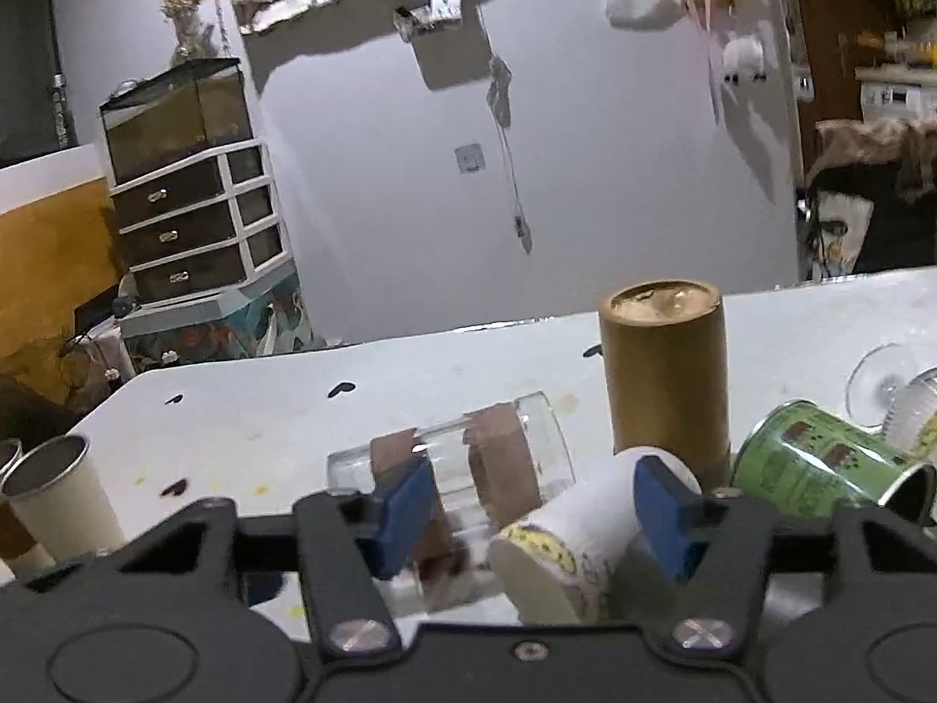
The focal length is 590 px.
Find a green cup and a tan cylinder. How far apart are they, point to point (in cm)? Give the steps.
Green cup: at (806, 459), depth ≈ 24.9 cm
Tan cylinder: at (662, 331), depth ≈ 29.4 cm
Gap in the image plane ≈ 8.6 cm
Depth gap = 29.4 − 24.9 = 4.5 cm
Straight-line distance = √(gap in the image plane² + depth gap²) = √(8.6² + 4.5²) = 9.7 cm
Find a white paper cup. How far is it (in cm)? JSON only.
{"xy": [53, 491], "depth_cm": 27.2}
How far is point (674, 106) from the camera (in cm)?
111.0
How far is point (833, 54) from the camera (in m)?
2.82
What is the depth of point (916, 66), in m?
2.13
